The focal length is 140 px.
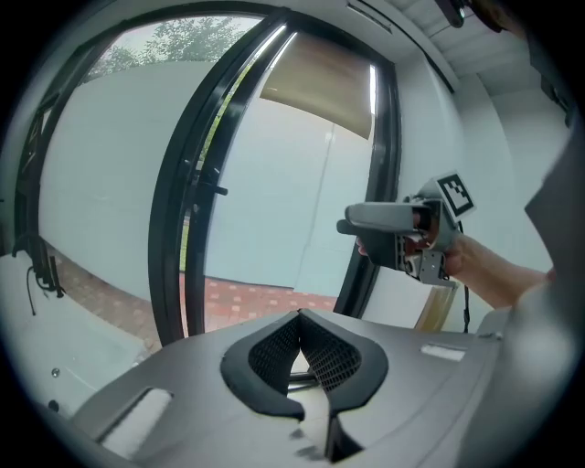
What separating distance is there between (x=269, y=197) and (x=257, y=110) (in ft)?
1.303

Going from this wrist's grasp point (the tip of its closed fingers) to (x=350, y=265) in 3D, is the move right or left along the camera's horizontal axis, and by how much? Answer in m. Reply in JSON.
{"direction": "right", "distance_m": 0.270}

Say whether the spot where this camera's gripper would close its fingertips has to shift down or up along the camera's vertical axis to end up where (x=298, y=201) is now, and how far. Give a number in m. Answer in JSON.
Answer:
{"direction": "up", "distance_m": 0.190}

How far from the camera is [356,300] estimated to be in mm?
655

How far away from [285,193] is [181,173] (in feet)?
1.259

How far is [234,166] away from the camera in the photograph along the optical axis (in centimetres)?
48.0

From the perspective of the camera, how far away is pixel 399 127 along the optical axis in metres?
0.567

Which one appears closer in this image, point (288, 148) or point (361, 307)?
point (288, 148)

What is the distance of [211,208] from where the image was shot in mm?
470

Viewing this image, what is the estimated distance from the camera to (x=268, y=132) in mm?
488

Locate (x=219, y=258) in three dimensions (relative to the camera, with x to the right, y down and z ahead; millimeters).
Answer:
(-302, 96, 514)

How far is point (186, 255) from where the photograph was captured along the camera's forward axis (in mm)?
454

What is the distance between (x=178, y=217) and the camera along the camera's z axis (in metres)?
0.385

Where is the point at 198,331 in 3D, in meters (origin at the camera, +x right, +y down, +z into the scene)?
(-0.474, 0.481, 0.518)

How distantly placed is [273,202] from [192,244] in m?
0.360

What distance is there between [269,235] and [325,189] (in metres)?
0.312

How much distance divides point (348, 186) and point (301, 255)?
0.384m

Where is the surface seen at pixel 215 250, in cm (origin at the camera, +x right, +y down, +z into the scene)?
(-31.8, 6.5, 50.6)

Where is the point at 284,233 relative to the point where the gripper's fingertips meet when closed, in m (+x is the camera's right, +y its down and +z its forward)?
(-0.048, -0.058, 0.452)

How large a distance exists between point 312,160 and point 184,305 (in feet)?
2.797

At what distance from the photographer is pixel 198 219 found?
45.5cm

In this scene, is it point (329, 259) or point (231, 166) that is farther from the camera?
point (329, 259)

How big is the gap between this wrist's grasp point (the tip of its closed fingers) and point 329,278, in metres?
0.571

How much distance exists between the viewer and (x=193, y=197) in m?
0.428

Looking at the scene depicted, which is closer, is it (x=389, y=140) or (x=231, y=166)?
(x=231, y=166)
